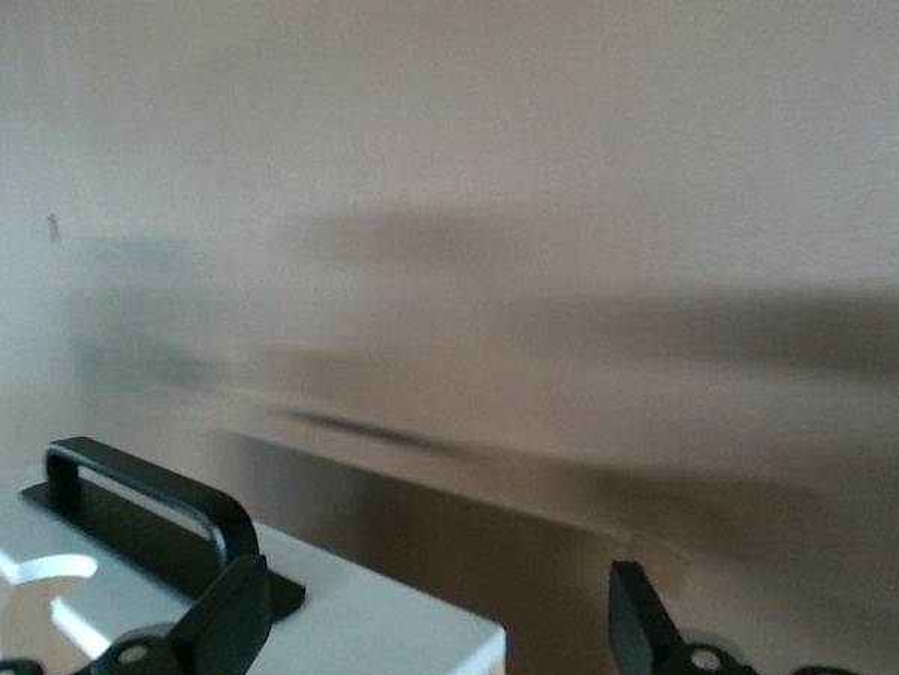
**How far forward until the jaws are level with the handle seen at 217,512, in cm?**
3.1 centimetres.

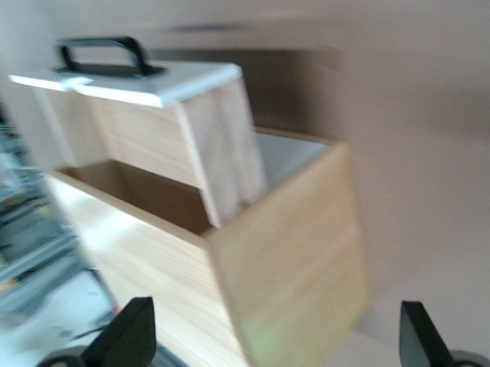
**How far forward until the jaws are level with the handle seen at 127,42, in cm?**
21.3 centimetres.

